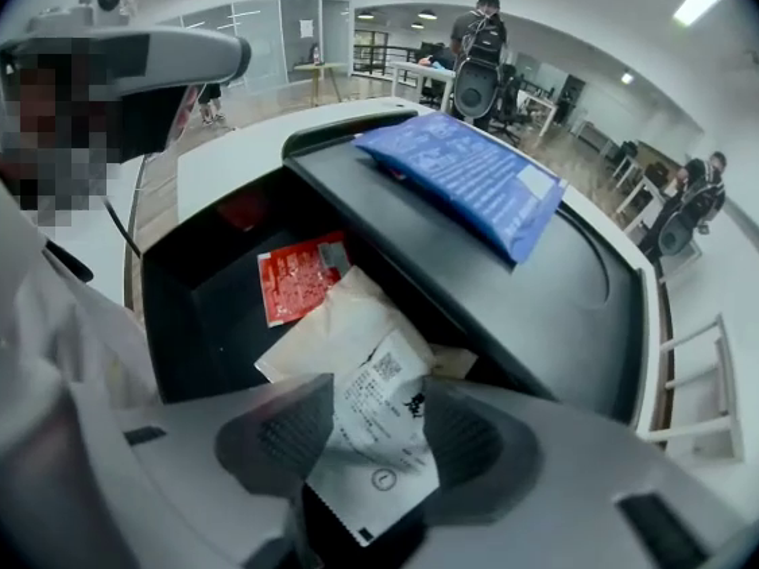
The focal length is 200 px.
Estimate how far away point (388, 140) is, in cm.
11.0
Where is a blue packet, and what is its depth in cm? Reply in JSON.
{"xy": [496, 188], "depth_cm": 9.7}
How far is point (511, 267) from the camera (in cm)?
8.4
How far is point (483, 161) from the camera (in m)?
0.111
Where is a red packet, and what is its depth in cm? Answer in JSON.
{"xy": [295, 274], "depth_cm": 14.0}
